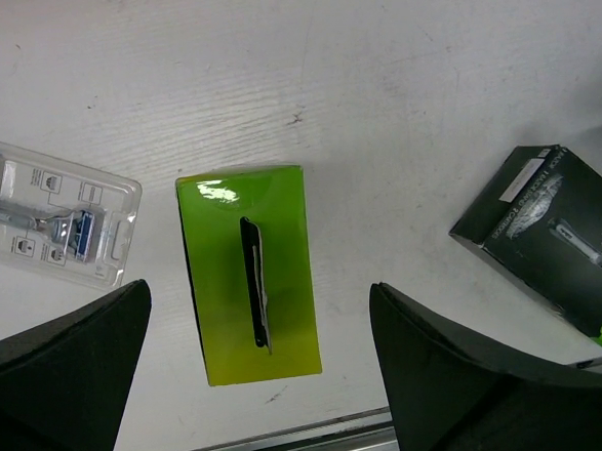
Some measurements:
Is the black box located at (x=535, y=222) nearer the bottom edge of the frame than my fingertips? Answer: No
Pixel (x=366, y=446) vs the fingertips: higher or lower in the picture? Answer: Lower
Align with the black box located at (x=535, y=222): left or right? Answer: Right
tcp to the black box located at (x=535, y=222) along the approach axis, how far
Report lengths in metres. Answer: 0.128 metres
